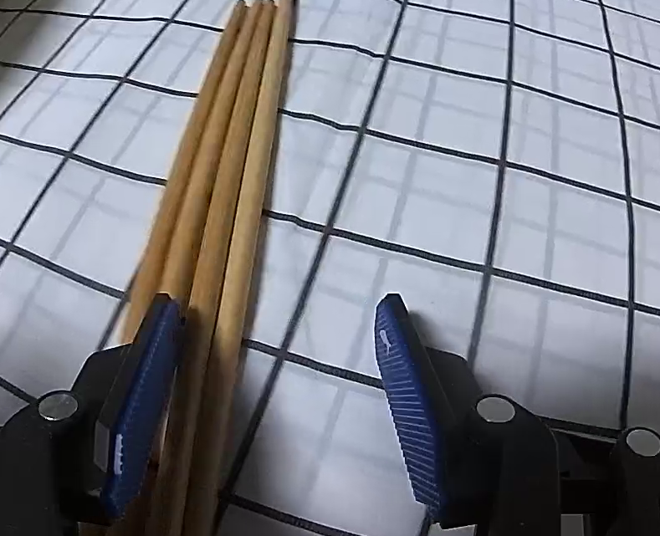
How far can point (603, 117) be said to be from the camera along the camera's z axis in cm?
16.8

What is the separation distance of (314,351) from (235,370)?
0.021 m

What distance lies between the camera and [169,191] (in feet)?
0.491

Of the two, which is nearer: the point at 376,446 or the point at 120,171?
the point at 376,446

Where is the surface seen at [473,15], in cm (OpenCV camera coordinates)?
(6.4, -10.5, 19.4)

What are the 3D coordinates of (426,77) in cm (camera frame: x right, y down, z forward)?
(3.6, -6.8, 17.6)

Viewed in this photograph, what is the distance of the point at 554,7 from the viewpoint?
7.82 inches

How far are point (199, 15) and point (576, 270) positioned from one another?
178 mm

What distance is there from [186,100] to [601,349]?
6.26 inches

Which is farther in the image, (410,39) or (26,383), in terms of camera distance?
(410,39)

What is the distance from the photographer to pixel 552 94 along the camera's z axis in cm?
17.3

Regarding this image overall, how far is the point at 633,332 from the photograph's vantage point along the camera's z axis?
13.1 centimetres

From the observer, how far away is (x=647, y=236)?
14.5 cm

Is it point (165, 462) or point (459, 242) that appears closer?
point (165, 462)

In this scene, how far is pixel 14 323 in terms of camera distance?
0.433ft

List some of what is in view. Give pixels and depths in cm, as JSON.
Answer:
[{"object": "chopsticks", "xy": [228, 157], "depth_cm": 15.6}, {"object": "checked cloth", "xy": [567, 90], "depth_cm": 17.4}]

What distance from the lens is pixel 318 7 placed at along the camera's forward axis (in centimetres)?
19.6

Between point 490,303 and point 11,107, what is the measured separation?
19.3cm
